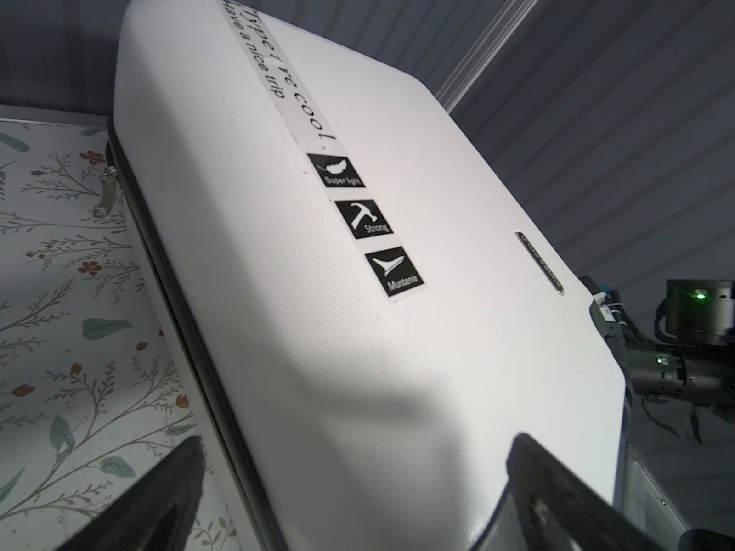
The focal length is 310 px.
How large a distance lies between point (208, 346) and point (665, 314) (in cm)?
40.2

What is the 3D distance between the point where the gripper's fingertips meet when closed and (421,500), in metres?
0.03

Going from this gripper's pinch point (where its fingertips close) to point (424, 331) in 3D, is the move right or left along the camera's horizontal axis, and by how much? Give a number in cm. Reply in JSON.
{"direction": "right", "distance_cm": 2.7}

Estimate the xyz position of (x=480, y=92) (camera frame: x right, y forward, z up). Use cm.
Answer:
(24.5, 68.5, 37.4)

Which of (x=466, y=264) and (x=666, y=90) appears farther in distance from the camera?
(x=666, y=90)

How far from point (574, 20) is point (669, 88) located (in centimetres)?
19.1

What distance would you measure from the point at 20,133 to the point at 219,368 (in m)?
0.34

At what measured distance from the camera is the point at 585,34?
55.5 centimetres

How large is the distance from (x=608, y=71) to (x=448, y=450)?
2.297ft

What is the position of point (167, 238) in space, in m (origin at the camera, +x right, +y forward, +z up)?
(-0.096, 0.145, 0.016)

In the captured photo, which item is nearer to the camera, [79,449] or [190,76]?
[190,76]

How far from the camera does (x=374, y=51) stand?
51.6 centimetres

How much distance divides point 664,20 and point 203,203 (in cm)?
72.8

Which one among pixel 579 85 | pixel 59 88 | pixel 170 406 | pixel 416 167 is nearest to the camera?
pixel 416 167

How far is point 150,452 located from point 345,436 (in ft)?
0.67

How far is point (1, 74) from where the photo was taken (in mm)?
286

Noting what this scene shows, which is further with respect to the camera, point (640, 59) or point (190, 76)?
point (640, 59)

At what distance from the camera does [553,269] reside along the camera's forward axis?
25.5 centimetres

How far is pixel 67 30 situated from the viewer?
0.29 m

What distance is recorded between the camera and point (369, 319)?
0.365 ft

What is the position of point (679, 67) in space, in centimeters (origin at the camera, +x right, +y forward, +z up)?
(48.1, 49.5, 30.1)

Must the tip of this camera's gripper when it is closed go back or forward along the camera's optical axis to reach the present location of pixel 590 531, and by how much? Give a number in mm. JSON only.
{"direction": "back", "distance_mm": 30}

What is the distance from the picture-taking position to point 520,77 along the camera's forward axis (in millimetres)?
632

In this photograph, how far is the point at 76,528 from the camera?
0.18 metres

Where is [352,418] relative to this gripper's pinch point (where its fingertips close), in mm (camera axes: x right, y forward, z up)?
(-1, 10, 6)

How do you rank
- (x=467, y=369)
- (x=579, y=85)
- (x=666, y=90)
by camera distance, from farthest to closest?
(x=579, y=85) > (x=666, y=90) > (x=467, y=369)

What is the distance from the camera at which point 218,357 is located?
0.13 meters
